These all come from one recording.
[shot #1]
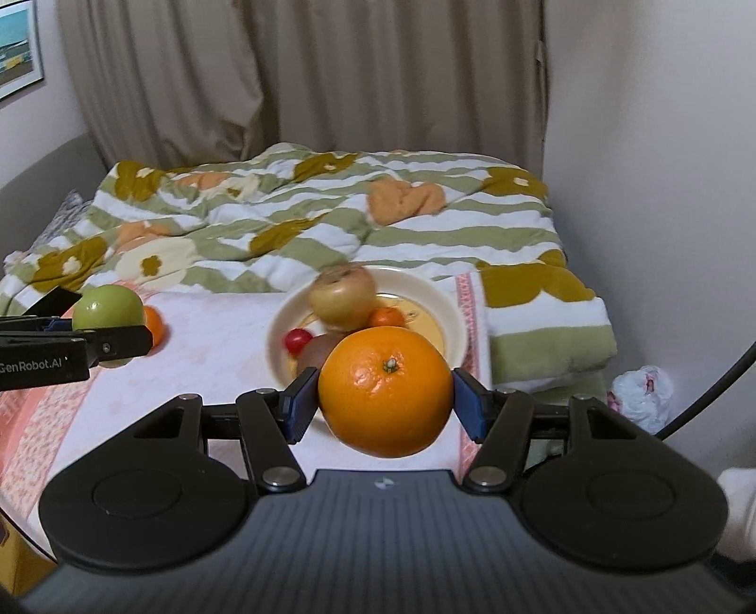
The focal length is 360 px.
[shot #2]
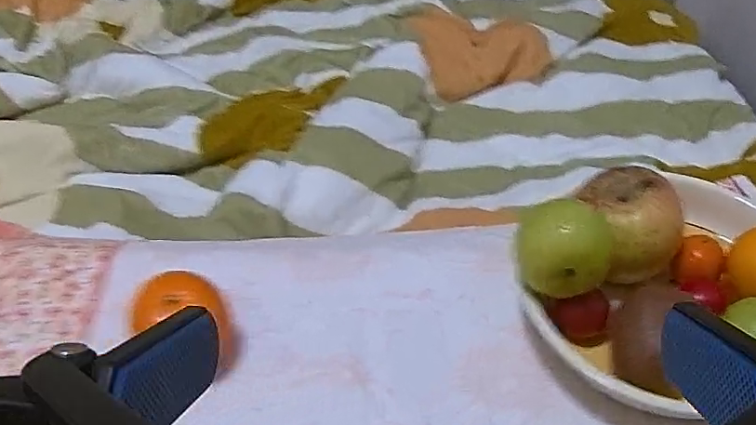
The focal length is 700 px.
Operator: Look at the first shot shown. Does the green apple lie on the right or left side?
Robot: Left.
